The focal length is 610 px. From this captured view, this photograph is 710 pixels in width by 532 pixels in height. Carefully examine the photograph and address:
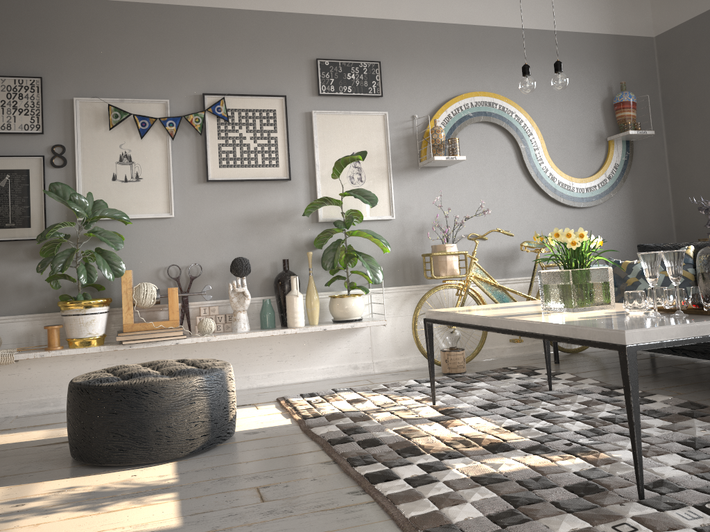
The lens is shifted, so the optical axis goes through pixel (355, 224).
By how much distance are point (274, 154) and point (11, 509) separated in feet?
8.88

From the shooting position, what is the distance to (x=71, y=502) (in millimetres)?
2117

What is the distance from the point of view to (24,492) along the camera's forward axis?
2264 mm

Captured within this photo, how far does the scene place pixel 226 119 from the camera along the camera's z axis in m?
4.19

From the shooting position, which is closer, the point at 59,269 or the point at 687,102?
the point at 59,269

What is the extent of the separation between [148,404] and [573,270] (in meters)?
1.80

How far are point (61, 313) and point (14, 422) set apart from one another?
65 cm

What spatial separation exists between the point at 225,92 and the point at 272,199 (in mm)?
803

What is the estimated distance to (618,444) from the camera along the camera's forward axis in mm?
2314

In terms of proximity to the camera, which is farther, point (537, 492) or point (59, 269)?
point (59, 269)

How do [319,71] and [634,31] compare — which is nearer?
[319,71]

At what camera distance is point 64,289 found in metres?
3.82

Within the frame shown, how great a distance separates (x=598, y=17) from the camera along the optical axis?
17.3ft

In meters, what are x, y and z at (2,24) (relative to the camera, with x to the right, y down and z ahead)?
(-2.21, -1.25, 3.85)

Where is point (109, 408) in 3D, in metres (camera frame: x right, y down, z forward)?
(-0.99, 0.74, 2.47)

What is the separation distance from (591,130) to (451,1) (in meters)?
1.59

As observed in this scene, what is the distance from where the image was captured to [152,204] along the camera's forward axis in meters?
4.01

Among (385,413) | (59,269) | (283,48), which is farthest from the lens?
(283,48)

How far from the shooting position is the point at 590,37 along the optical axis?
5.22 m

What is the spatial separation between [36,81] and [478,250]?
3272 mm

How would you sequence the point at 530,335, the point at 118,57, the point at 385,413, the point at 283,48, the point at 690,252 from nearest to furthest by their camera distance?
the point at 530,335, the point at 385,413, the point at 690,252, the point at 118,57, the point at 283,48

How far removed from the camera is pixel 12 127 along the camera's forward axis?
3.80m

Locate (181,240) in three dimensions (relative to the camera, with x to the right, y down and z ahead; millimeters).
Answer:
(-1150, 105, 4062)
